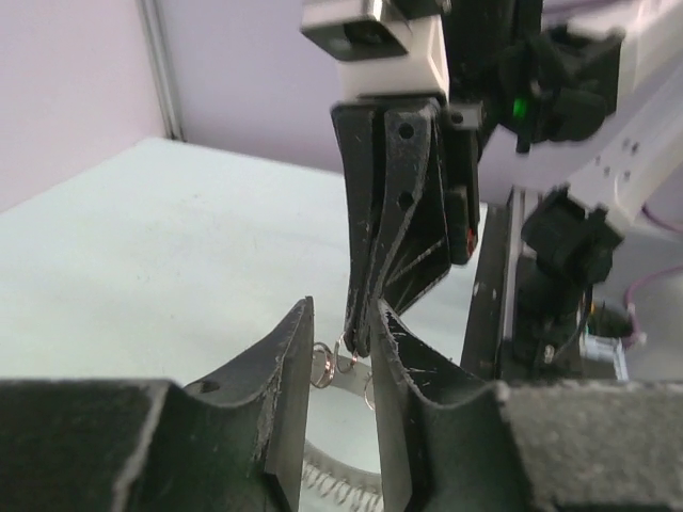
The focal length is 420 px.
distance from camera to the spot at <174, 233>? About 61.3 centimeters from the camera.
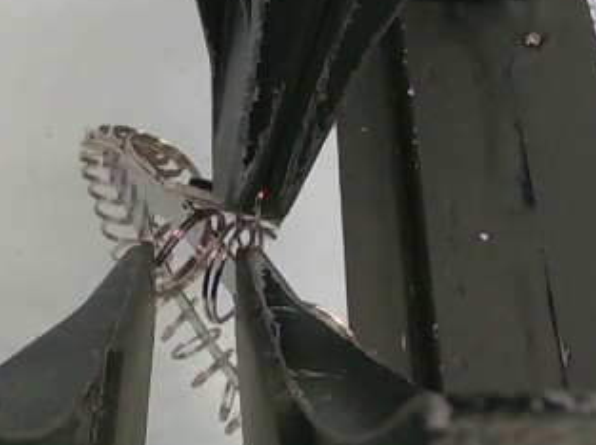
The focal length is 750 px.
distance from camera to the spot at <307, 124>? About 12.4 centimeters from the camera.
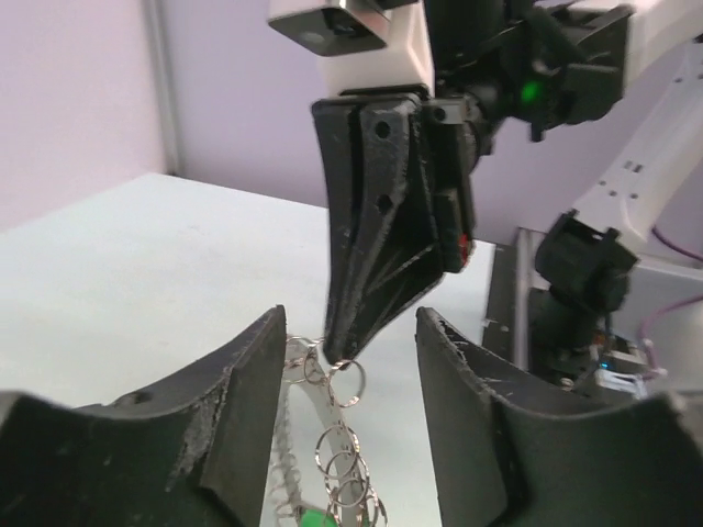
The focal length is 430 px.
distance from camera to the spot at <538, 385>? About 8.4 centimeters from the camera.
